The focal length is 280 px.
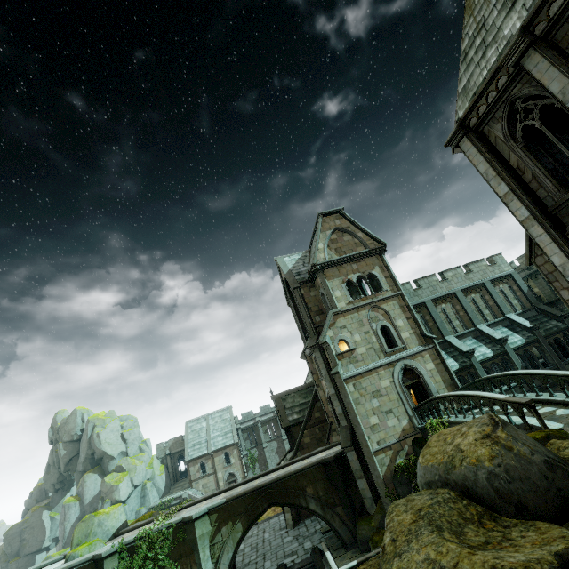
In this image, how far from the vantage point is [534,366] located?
27.8 m

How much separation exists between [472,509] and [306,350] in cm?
2069

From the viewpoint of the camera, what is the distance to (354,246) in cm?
2416

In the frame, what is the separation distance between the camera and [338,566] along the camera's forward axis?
16.1 metres

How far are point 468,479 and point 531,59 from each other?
13034mm

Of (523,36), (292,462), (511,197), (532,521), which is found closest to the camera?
(532,521)

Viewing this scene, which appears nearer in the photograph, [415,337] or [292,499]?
[292,499]

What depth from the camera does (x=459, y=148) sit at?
13.5 m

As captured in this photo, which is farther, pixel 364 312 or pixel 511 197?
pixel 364 312

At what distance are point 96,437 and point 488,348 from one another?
56.4 metres

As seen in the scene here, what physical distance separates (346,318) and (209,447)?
39.4 meters

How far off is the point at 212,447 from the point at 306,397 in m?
27.1

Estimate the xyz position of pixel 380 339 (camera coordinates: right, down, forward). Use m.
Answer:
(7.06, 4.04, 21.02)

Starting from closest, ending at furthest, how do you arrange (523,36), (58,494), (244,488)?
(523,36) < (244,488) < (58,494)

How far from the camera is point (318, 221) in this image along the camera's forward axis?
24.2m

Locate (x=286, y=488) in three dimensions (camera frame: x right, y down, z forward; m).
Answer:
(0.15, 13.35, 18.61)

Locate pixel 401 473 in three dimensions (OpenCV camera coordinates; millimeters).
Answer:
(6832, 11040, 16625)

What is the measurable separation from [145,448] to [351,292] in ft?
149

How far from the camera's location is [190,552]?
55.7 feet

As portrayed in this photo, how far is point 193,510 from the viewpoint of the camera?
18.1 metres

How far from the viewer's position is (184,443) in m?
51.2

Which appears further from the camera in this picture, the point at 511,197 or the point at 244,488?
the point at 244,488

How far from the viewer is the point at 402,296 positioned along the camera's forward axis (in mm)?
22453
